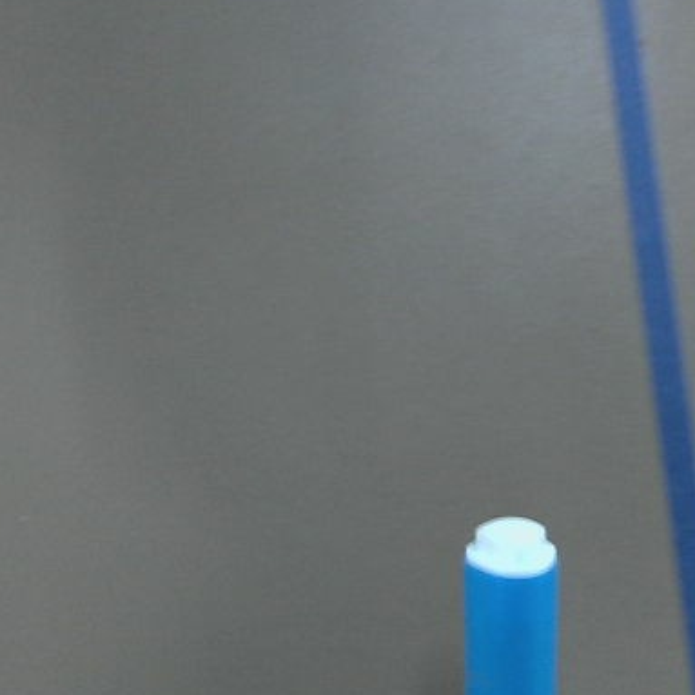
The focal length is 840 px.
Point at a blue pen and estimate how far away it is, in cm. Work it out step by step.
Position in the image: (510, 561)
Endpoints: (467, 638), (556, 638)
Apparent size = 556 - 467 = 89 px
Actual size ~ 1.7 cm
Depth = focal length * actual size / apparent size = 840 * 1.7 / 89 = 16.0 cm
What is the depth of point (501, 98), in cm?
25.8
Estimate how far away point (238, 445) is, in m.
0.25
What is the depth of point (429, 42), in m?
0.26
